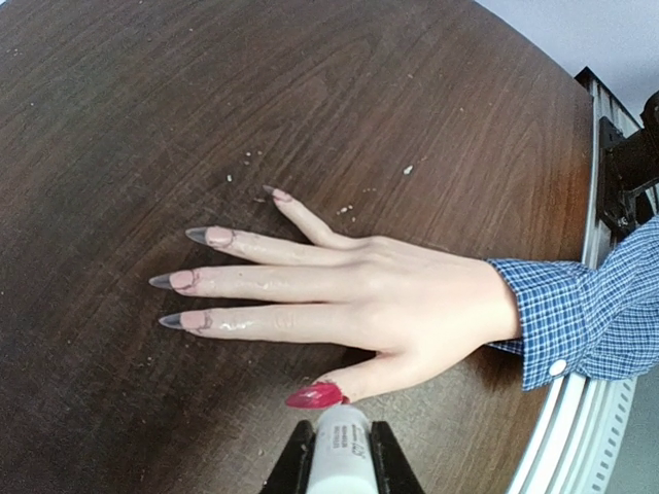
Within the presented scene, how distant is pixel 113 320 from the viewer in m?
0.164

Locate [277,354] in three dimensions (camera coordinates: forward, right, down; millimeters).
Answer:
(183, -34, 53)

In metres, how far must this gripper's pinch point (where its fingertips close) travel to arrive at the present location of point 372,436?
0.014

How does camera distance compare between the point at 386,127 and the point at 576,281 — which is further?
the point at 386,127

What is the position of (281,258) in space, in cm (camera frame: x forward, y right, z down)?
(17.2, -2.9, 0.1)

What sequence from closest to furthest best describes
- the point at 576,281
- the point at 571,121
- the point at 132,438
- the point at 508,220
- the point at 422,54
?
1. the point at 132,438
2. the point at 576,281
3. the point at 508,220
4. the point at 422,54
5. the point at 571,121

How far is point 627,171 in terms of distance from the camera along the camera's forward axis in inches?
11.35

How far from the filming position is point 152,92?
212 millimetres

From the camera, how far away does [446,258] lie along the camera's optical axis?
193 millimetres

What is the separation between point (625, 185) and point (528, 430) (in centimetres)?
29.7

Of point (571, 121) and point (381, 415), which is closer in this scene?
point (381, 415)

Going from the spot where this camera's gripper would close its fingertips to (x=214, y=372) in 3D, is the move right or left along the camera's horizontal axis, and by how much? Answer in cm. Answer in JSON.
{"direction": "left", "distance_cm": 6.8}

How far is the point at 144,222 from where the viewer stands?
7.28 inches

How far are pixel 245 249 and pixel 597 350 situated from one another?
0.286m

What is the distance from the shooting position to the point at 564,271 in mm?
194

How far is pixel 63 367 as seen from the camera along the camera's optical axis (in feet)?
0.483

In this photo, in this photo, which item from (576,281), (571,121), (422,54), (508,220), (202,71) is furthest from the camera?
(571,121)

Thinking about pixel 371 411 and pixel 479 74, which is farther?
pixel 479 74

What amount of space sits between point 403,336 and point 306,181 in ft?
0.378

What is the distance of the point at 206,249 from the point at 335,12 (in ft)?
0.877

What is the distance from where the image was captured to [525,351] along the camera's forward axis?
0.580 ft

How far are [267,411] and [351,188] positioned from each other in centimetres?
14.7

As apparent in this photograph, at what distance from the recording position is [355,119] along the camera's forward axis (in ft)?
0.808

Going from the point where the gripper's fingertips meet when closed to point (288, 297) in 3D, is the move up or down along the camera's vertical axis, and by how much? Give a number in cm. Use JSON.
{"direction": "up", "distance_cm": 3.3}

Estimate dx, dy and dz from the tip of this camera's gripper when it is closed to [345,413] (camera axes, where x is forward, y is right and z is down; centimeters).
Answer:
(0.0, 0.1, -0.8)

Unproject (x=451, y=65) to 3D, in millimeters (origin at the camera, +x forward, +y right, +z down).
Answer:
(303, 114, -194)

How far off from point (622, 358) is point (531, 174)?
0.190 metres
